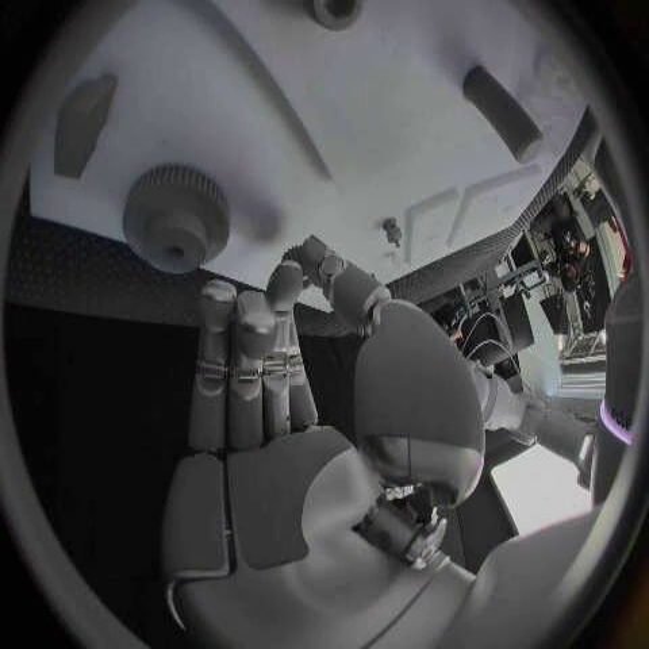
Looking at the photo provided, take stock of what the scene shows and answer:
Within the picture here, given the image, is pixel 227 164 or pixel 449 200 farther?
pixel 449 200

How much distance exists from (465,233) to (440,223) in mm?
83

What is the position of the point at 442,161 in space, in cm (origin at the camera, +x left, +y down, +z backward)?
(-8.2, -8.7, -8.7)

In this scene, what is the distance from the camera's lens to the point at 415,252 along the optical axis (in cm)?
20.6

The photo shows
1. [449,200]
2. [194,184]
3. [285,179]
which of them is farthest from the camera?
[449,200]

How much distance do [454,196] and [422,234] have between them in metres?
0.051

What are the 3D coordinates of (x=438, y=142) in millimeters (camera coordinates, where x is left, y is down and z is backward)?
(-69, -84, -72)

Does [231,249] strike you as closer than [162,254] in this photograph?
No

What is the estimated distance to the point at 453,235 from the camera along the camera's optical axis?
0.621 ft

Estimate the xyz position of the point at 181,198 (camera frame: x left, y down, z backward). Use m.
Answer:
(0.061, -0.045, -0.060)

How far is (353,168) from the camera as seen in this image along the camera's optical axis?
81mm

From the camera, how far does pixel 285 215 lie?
0.113 meters

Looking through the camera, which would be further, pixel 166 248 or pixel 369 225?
pixel 369 225

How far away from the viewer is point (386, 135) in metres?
0.067

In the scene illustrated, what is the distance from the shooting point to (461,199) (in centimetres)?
12.6

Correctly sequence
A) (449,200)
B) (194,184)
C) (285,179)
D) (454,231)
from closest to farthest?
(194,184), (285,179), (449,200), (454,231)

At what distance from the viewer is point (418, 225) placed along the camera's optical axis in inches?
5.81

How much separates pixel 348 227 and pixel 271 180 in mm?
76

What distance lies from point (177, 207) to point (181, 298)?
0.128 meters

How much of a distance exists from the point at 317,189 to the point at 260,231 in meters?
0.046

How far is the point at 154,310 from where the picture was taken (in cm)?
15.7

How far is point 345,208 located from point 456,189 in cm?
10.4

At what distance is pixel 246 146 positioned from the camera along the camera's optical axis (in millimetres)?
64
